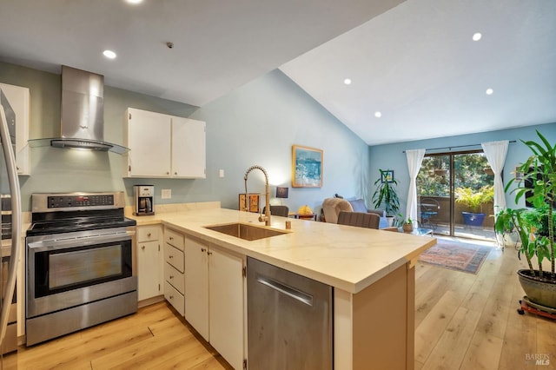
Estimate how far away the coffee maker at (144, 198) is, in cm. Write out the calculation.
Edges: (144, 184), (144, 215)
Real span: about 34.3 cm
Apparent span = 215 - 184 = 31 px
Focal length: about 240 px
Depth = focal length * real span / apparent span = 240 * 34.3 / 31 = 265.5 cm
